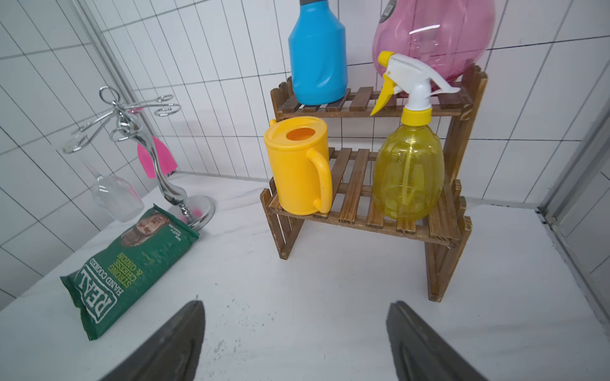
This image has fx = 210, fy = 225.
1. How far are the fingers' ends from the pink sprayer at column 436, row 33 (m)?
0.35 m
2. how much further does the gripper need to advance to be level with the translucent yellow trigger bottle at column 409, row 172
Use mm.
188 mm
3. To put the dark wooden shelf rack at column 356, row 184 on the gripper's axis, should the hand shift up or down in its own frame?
down
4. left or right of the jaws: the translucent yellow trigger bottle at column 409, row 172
right
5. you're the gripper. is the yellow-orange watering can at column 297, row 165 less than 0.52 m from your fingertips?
yes
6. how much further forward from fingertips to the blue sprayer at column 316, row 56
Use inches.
12 in
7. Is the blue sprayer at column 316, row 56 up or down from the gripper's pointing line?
up
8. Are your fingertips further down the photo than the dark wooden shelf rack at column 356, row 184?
yes
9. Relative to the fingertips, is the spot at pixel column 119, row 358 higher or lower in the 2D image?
lower
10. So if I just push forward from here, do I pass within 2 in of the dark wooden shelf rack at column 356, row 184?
no
